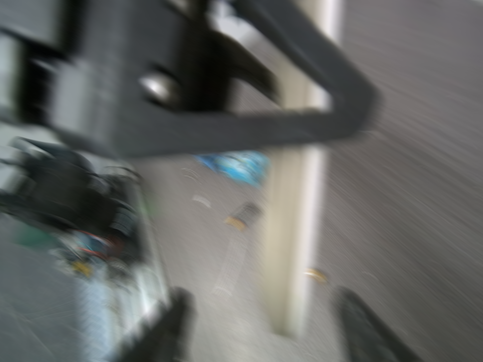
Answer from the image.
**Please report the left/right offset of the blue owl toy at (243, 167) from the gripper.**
3.1 cm to the left

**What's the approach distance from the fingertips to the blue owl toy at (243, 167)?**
24.4 cm

